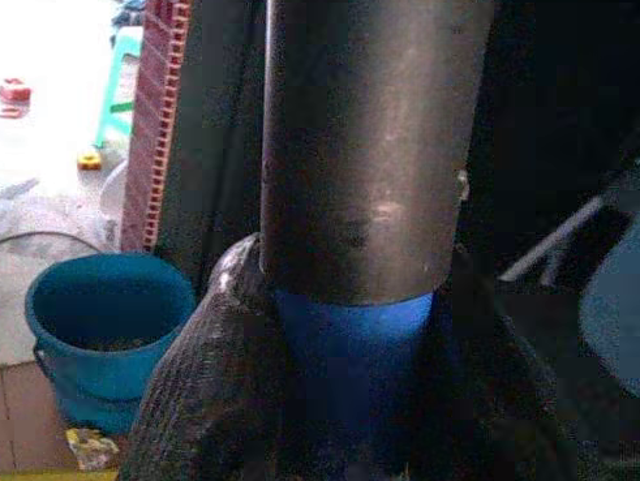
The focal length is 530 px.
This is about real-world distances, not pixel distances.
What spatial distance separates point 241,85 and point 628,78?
2.196ft

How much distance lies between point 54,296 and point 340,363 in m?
0.953

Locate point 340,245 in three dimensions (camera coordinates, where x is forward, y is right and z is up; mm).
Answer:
(61, 2, -1)

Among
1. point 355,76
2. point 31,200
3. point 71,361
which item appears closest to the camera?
point 355,76

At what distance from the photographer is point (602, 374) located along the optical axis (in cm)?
81.2

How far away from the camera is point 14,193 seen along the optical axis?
1.417 m

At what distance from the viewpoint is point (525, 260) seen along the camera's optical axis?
1.023 metres

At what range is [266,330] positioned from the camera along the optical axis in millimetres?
62

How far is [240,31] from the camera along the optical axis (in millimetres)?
859

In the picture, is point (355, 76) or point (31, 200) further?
point (31, 200)

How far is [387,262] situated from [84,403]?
0.917 m

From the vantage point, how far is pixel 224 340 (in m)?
0.059

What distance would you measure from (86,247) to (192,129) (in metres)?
0.574

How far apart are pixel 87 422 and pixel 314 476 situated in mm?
942

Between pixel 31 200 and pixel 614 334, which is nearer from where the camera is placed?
pixel 614 334

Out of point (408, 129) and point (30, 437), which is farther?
point (30, 437)

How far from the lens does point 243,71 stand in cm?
89.5

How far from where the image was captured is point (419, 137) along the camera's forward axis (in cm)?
5.8

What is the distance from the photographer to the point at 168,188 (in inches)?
38.75

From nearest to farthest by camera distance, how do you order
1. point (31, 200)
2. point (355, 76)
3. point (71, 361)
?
point (355, 76), point (71, 361), point (31, 200)

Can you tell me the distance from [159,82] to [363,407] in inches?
36.59

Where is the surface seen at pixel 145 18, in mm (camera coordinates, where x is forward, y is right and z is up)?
(925, -316, 402)

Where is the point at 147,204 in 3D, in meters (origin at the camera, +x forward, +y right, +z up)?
(0.991, -0.329, 0.070)
